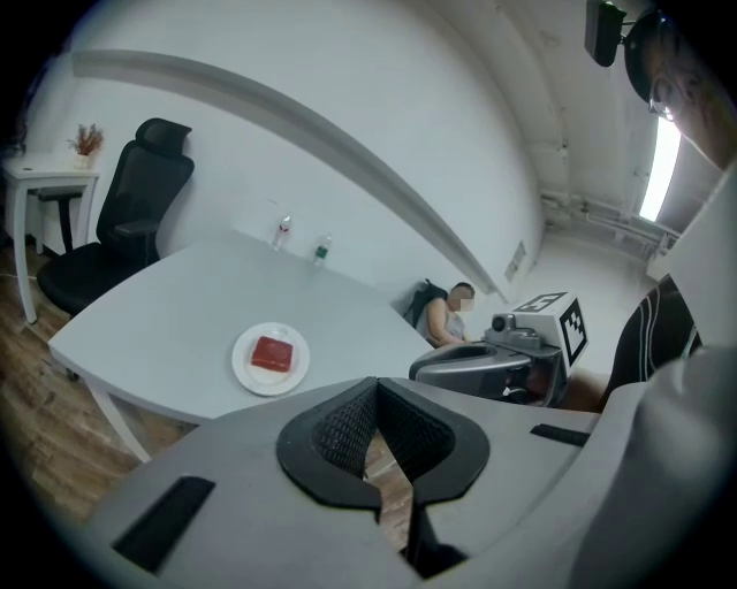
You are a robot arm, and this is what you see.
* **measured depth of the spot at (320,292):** 0.67 m
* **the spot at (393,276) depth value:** 1.40 m
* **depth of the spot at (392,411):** 0.09 m
